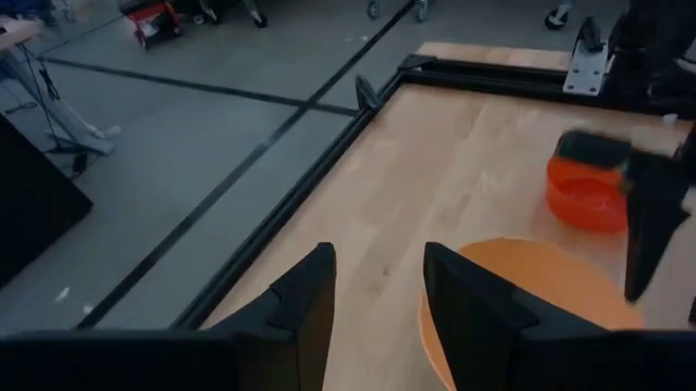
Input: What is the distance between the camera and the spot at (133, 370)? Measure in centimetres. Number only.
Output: 4
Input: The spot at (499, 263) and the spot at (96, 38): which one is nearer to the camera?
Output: spot at (499, 263)
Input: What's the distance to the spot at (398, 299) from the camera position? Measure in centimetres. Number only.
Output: 39
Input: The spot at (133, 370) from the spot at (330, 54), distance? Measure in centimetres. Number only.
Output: 264
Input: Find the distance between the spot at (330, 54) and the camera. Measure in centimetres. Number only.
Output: 246
